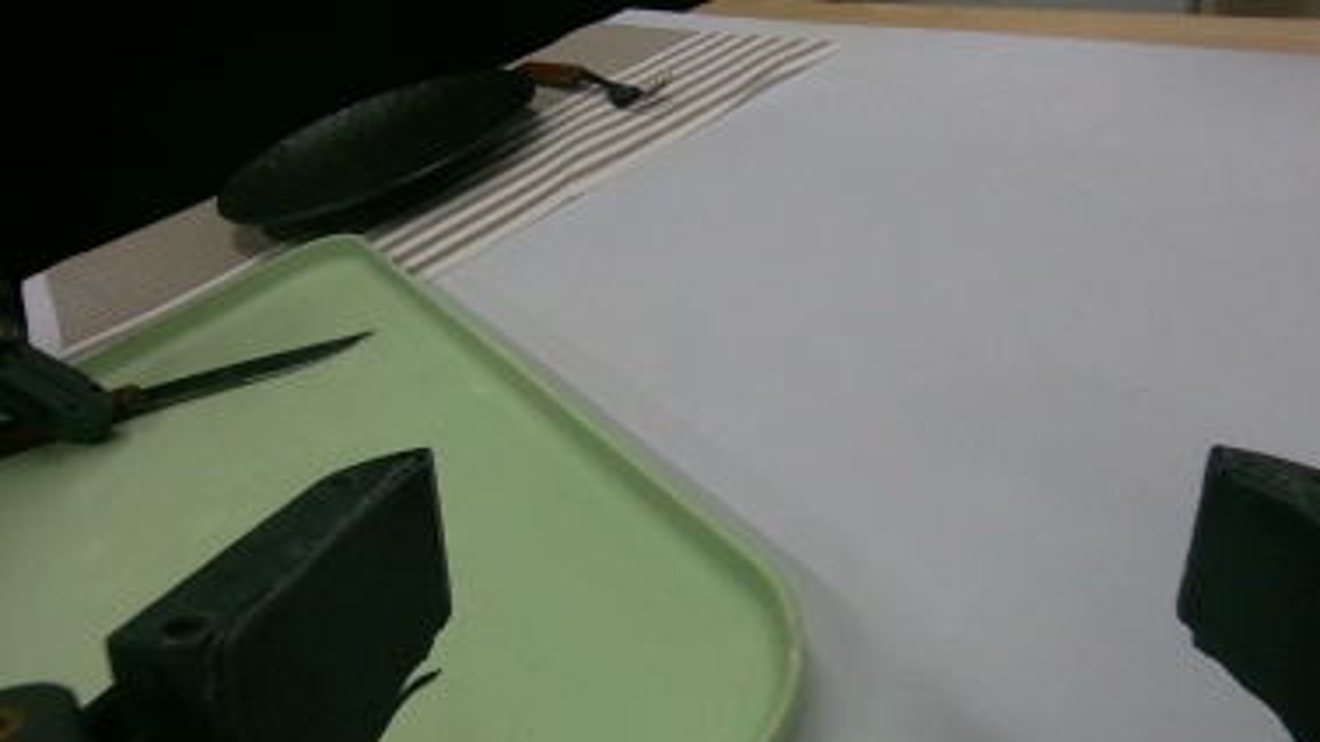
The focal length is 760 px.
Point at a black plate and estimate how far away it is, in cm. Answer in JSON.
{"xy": [393, 148], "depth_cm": 49.8}
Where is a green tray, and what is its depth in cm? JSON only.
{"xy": [600, 722], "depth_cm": 16.8}
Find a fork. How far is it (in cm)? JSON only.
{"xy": [554, 75], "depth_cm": 54.6}
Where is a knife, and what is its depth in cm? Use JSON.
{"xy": [138, 400], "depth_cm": 32.1}
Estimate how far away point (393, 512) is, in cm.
8.0
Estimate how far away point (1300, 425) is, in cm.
19.3
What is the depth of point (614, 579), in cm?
19.7
